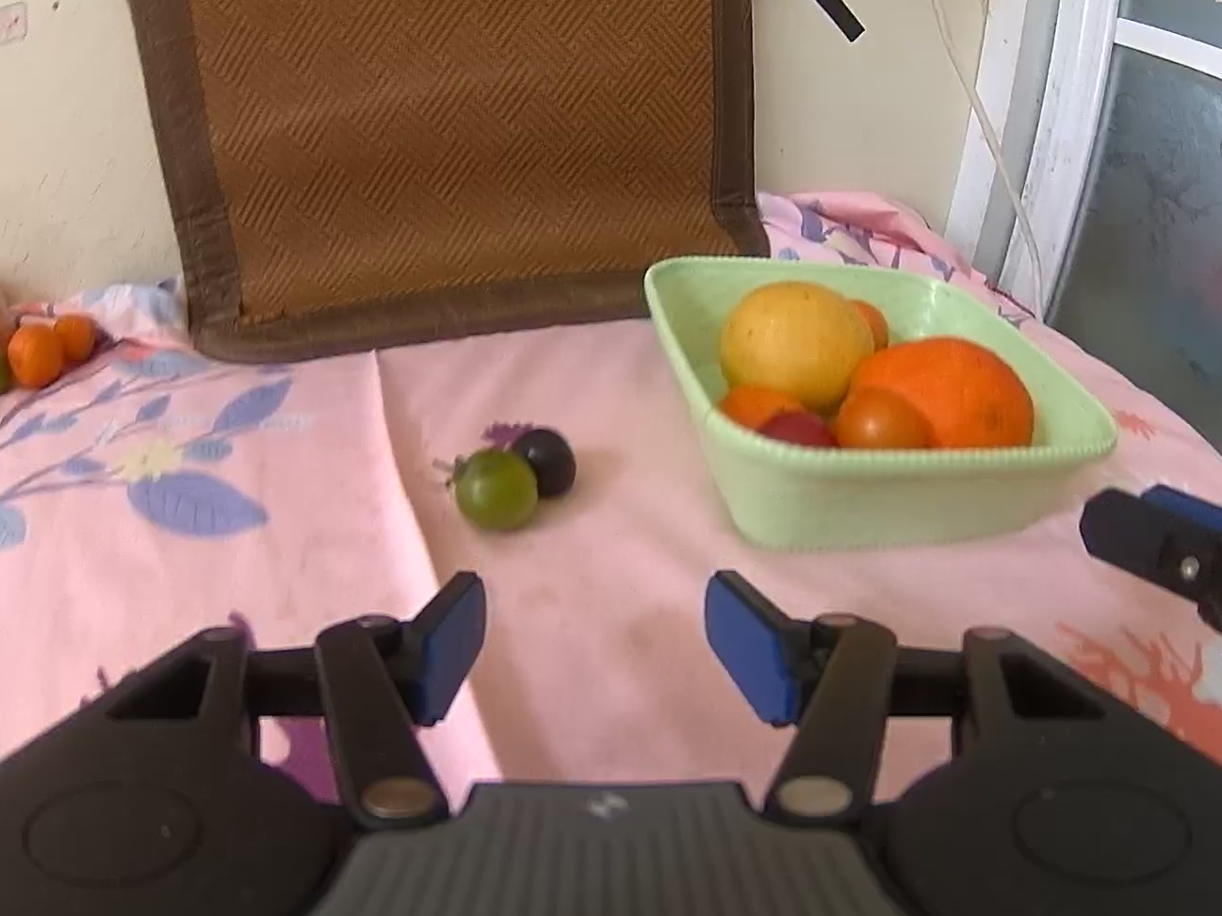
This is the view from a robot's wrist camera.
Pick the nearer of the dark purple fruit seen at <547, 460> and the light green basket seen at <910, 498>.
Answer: The light green basket
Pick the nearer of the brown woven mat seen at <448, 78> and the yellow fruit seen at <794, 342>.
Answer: The yellow fruit
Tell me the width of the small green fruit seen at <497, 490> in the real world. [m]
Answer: ~0.028 m
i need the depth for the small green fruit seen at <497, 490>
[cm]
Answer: ~23.0 cm
